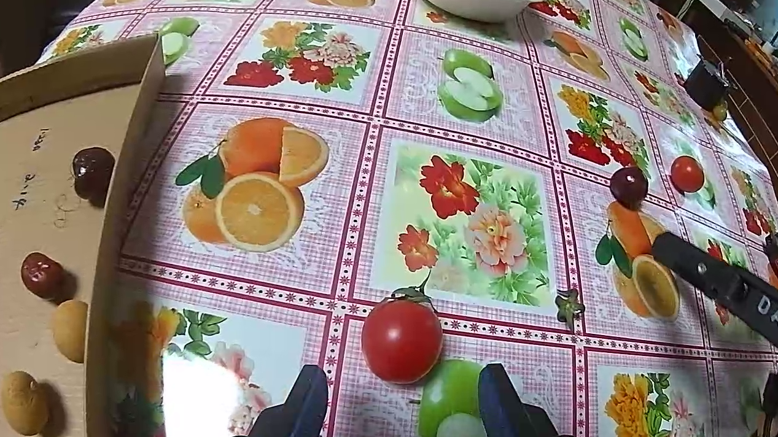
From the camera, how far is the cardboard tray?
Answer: The scene depth at the cardboard tray is 14.1 cm.
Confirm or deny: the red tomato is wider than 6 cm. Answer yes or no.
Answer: No
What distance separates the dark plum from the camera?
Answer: Looking through the camera, the dark plum is about 14.3 cm away.
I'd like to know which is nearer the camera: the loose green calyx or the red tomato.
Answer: Between the loose green calyx and the red tomato, the one more in the foreground is the red tomato.
